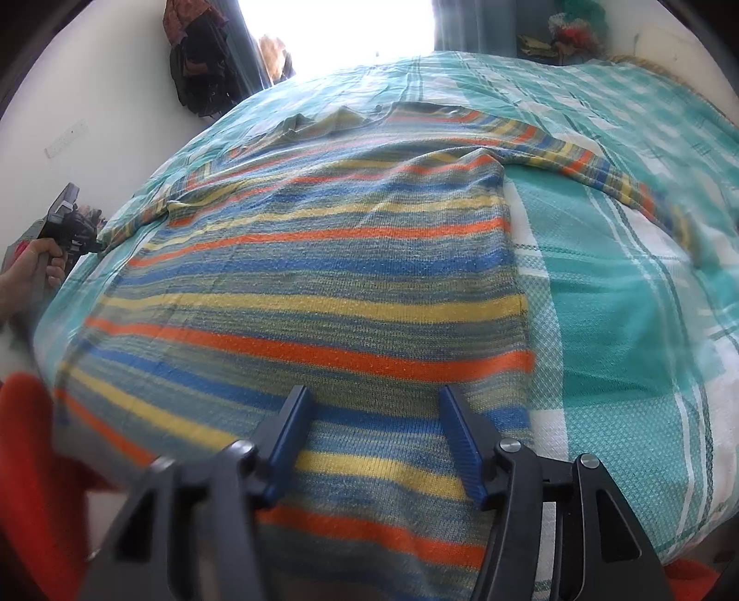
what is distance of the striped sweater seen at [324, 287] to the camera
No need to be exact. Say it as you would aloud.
one hundred forty-four millimetres
